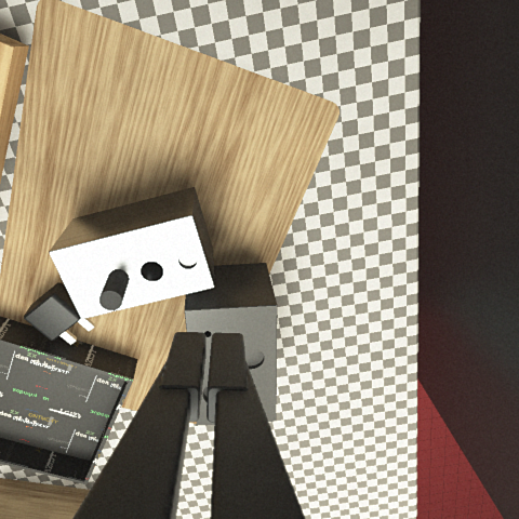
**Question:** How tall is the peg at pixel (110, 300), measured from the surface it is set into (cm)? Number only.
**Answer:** 2.8

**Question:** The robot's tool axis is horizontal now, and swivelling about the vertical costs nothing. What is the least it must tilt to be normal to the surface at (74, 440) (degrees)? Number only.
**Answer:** 90

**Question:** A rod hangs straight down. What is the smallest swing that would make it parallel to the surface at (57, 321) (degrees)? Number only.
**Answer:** 90

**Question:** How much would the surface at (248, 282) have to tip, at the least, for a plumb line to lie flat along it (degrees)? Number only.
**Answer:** 0

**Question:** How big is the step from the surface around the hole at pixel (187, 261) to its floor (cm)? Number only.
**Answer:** 0.6

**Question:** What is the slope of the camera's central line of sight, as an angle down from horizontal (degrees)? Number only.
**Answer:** 62

